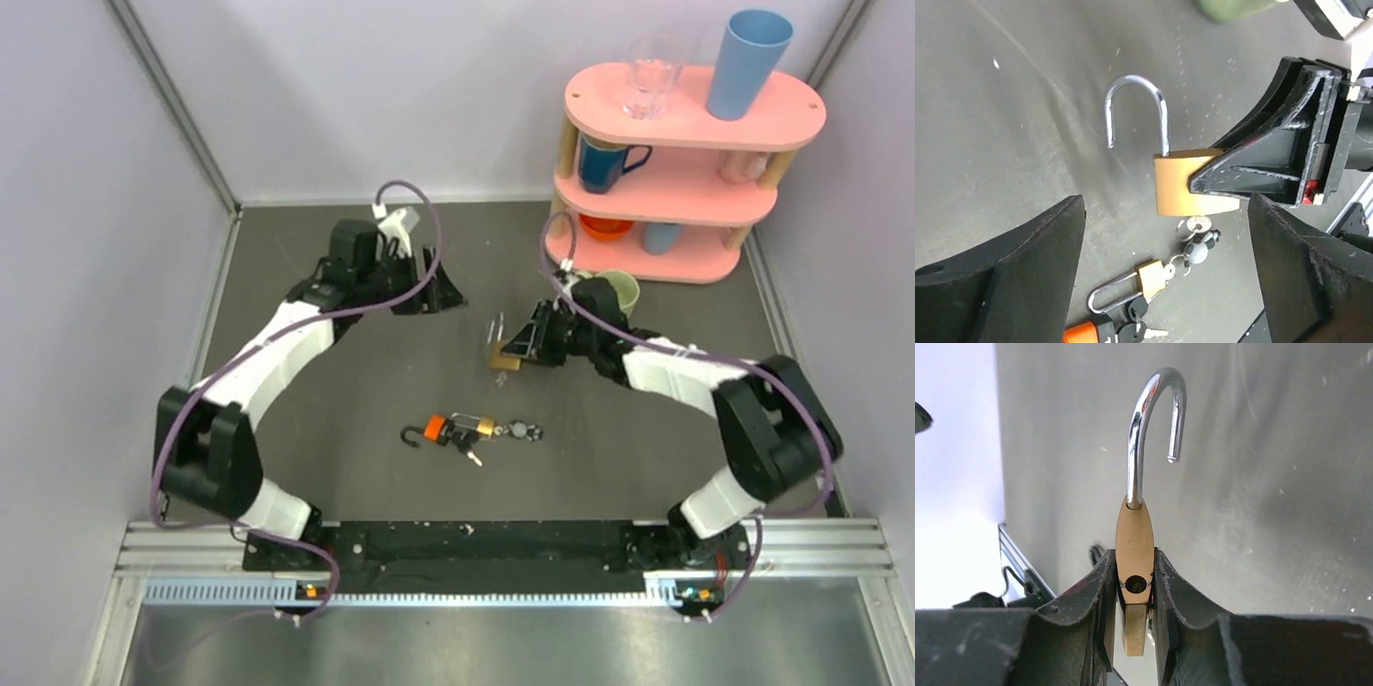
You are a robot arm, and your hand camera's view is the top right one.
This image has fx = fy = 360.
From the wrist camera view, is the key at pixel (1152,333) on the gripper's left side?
yes

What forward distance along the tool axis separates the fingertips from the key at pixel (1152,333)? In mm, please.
about 16 mm

